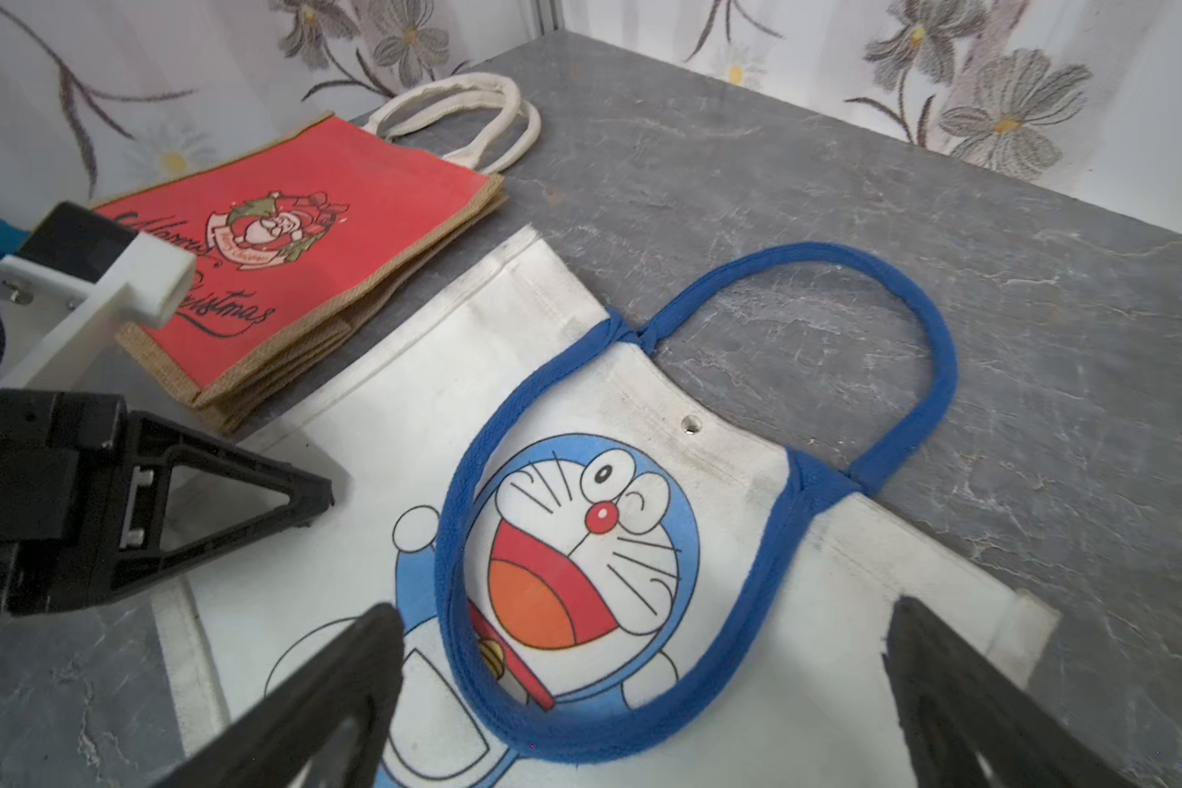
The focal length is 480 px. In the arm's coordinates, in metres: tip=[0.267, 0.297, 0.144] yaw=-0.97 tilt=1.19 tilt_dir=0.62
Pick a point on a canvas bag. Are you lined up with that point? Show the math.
Canvas bag: pixel (800, 733)
Spot straight below the gripper: (655, 724)
Error right in the picture ≈ 0.057 m
Error up in the picture ≈ 0.000 m
Picture right, in the arm's axes = (cos(yaw), sin(yaw)) = (cos(-0.97), sin(-0.97)) = (0.565, -0.825)
Picture up, in the arm's axes = (-sin(yaw), cos(yaw)) = (0.825, 0.565)
Move = error right · picture right + error up · picture up = 0.057 · (0.565, -0.825) + 0.000 · (0.825, 0.565) = (0.032, -0.047) m
New position = tip + move = (0.267, 0.297) + (0.032, -0.047) = (0.299, 0.250) m
Length of the move = √(0.032² + (-0.047)²) = 0.057 m
Lined up (within 0.02 m)? 0.057 ≥ 0.02, so no
